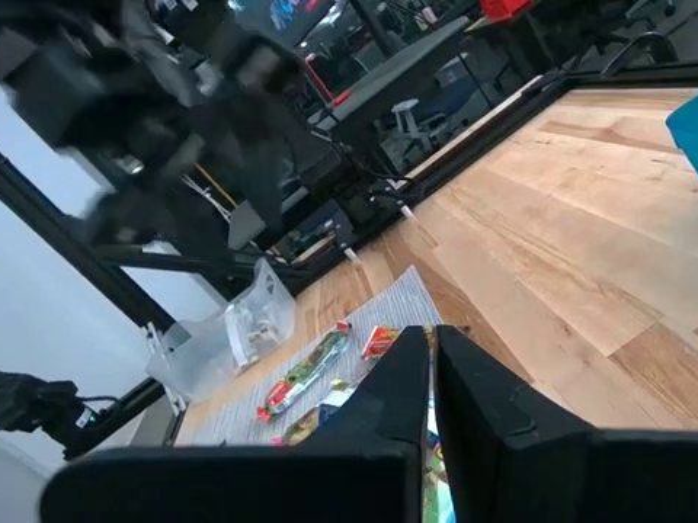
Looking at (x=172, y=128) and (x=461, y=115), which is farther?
(x=461, y=115)

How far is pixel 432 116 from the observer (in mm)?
2376

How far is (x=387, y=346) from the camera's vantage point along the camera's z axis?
1.381 ft

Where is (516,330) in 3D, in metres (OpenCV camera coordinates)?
(0.126, 0.052, 0.347)

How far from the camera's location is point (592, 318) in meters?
0.308

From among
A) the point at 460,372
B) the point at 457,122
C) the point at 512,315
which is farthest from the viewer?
the point at 457,122

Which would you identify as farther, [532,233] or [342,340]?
[342,340]

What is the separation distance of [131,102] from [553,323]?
0.306 metres

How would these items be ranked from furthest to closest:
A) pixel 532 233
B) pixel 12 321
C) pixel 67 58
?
pixel 12 321
pixel 532 233
pixel 67 58

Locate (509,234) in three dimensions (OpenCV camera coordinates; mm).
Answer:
(160, -27, 464)

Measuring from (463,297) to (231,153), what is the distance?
9.78 inches

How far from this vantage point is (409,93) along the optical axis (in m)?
0.991

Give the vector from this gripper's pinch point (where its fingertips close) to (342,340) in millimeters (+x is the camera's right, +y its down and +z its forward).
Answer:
(-23, 65, 396)

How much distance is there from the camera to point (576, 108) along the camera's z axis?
0.605 m

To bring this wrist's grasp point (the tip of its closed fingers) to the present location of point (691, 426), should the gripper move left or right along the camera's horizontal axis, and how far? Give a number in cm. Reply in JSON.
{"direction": "right", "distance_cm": 14.5}

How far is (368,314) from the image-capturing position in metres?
0.521

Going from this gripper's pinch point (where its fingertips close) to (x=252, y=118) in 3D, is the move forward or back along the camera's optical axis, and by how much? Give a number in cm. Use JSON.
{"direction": "forward", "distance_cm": 18.4}

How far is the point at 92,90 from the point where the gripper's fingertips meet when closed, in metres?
0.237

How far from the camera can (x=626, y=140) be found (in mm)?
460

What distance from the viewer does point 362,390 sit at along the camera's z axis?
7.2cm

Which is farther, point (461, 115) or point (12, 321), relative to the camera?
point (461, 115)

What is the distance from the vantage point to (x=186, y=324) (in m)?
0.655

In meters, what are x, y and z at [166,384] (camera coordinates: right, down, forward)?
(-0.234, 0.159, 0.622)

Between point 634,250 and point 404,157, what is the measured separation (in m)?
2.084

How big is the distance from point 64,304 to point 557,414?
2560 mm

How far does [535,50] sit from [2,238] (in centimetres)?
266.0
